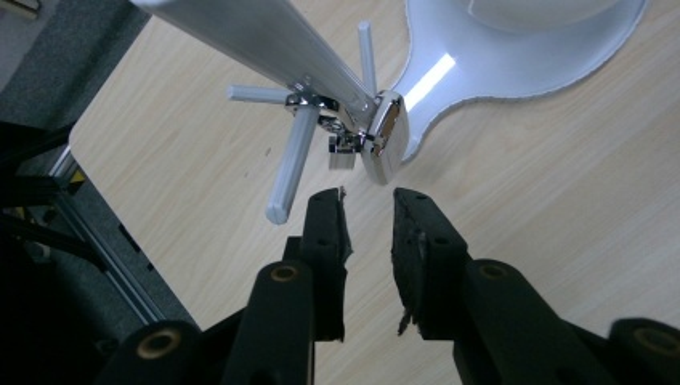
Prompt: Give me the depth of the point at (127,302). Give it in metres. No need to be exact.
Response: 1.24 m

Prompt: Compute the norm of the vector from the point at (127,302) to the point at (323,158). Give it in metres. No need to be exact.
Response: 1.26 m

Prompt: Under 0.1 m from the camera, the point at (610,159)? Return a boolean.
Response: false

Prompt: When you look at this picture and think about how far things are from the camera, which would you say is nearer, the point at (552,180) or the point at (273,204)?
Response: the point at (273,204)

